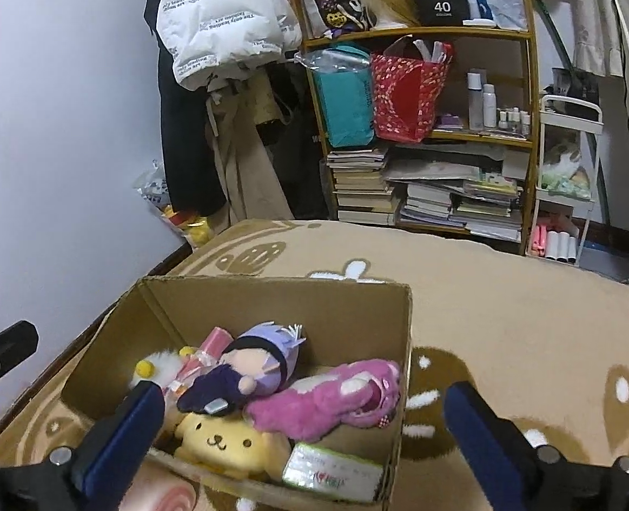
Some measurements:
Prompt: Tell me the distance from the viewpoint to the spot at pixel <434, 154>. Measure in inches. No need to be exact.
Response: 41 in

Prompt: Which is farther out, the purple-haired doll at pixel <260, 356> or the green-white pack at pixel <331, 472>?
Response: the purple-haired doll

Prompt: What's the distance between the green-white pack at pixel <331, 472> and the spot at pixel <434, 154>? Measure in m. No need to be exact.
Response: 1.06 m

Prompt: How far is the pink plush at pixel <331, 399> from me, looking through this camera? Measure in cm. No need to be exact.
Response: 21 cm

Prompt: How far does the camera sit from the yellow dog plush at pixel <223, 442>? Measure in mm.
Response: 212 mm

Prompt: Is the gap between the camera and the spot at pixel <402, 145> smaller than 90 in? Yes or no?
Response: yes

